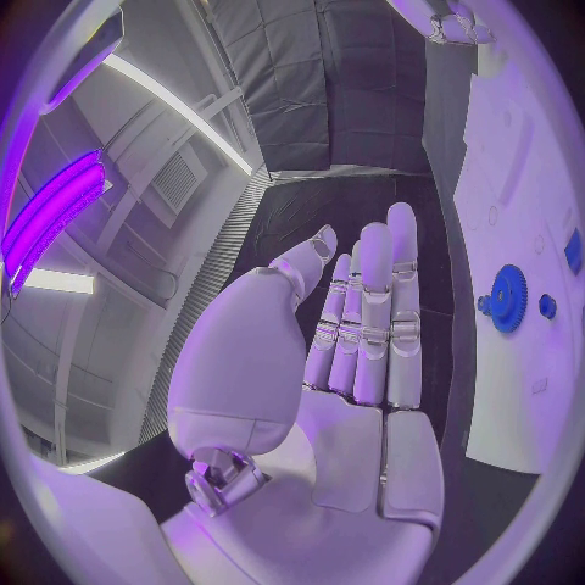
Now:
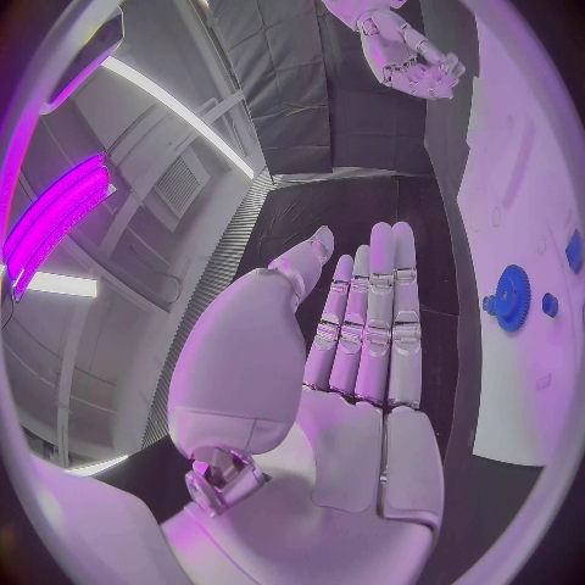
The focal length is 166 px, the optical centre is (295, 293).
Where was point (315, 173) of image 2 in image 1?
[312, 170]
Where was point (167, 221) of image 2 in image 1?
[164, 217]
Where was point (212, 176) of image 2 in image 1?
[210, 172]
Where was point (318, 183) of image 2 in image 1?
[316, 180]
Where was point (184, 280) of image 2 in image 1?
[181, 277]
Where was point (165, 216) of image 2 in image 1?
[162, 212]
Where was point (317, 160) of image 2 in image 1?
[315, 157]
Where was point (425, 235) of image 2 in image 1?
[423, 235]
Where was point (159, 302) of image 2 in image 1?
[155, 299]
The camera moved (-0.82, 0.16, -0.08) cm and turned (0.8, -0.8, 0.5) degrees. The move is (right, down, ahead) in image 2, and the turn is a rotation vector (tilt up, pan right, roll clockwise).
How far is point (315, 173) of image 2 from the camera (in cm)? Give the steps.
Same point in image 1: (312, 170)
Lens distortion: too large to triangulate
Depth ≈ 119.8 cm
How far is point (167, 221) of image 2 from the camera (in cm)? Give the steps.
Same point in image 1: (164, 217)
Lens distortion: too large to triangulate
Depth ≈ 127.0 cm
